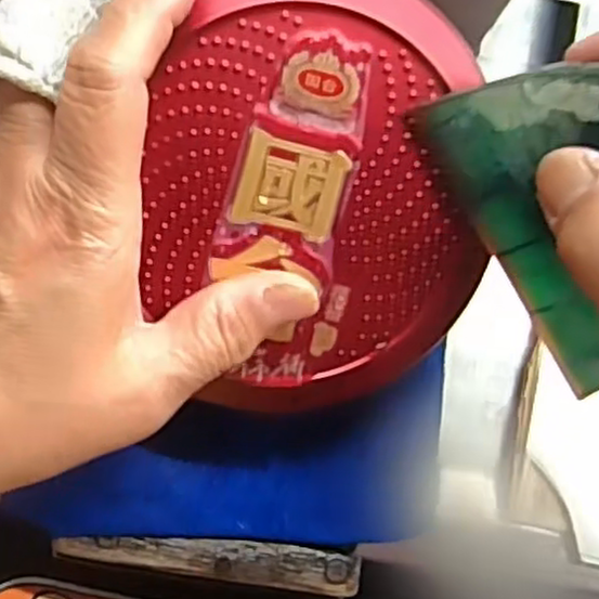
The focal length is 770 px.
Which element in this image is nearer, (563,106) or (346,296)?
(563,106)

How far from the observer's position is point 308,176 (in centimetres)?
22.7

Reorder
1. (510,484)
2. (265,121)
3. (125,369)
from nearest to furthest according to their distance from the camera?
(125,369)
(265,121)
(510,484)

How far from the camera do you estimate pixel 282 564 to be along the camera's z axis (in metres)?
0.289

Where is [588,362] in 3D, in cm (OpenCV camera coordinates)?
(8.3, 1.9, 23.7)

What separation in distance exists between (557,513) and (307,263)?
0.196m

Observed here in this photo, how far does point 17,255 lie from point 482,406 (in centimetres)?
24.2

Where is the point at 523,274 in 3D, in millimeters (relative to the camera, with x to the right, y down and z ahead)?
(64, -7, 236)

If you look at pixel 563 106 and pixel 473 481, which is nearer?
pixel 563 106

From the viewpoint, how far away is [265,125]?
0.726ft

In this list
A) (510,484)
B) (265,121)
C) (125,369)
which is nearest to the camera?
(125,369)

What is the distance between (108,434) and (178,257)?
0.186 feet

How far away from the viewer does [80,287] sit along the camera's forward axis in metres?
0.189

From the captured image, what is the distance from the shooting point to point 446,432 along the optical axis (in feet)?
1.222

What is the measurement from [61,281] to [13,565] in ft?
0.637

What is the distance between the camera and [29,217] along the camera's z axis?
0.190 m

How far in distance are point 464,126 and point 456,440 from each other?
189 millimetres

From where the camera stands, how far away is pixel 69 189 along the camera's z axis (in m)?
0.188

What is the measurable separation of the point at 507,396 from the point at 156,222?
20.4 centimetres

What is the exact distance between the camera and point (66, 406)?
0.192 meters

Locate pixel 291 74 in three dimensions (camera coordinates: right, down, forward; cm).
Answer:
(-0.3, -6.2, 22.0)

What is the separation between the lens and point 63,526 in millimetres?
269
